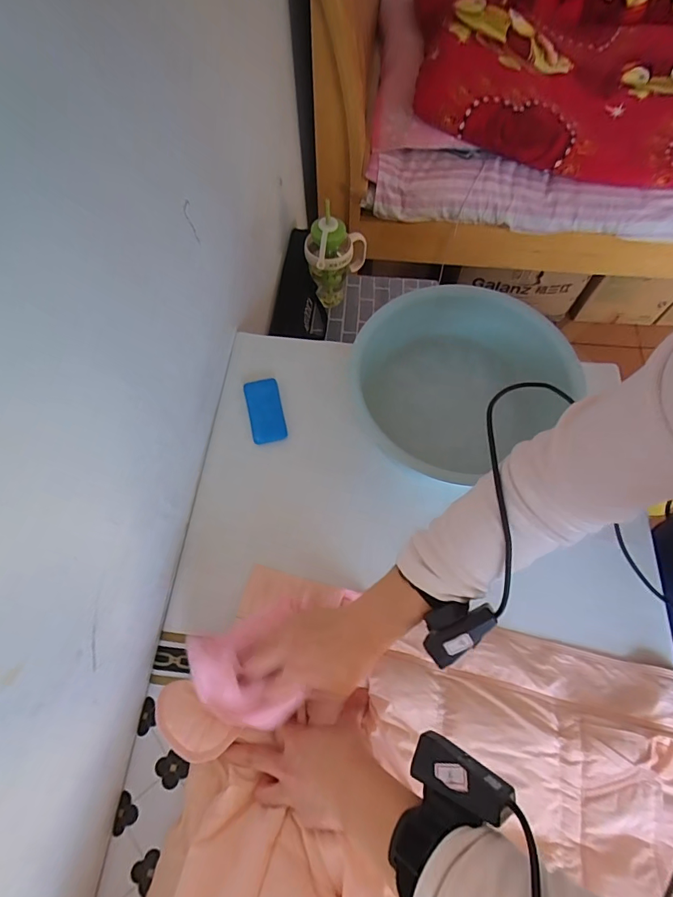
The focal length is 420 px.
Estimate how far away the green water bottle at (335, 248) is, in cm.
98.5
